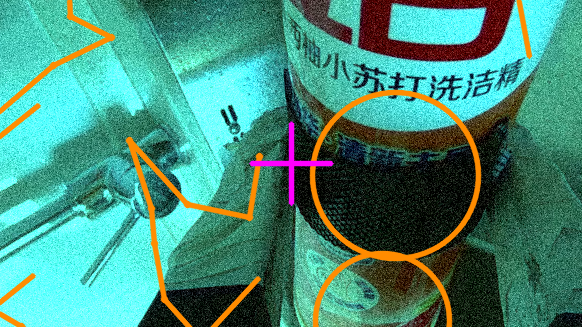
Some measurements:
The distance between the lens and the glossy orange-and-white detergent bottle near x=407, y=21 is 7.3cm.
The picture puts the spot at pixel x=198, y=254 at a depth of 9.2cm.
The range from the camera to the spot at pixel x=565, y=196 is 9.9cm.
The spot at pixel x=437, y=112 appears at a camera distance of 8.5cm.
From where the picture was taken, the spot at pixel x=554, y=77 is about 38.7cm away.
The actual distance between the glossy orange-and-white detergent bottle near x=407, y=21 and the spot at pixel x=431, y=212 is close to 4.6cm.
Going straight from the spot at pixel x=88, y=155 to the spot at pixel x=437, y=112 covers 48.8cm.
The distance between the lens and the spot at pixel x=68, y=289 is 54.6cm.
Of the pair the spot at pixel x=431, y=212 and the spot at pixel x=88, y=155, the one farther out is the spot at pixel x=88, y=155.
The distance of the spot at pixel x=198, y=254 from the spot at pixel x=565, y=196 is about 7.6cm.
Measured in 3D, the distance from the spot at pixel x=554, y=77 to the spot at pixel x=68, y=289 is 52.2cm.
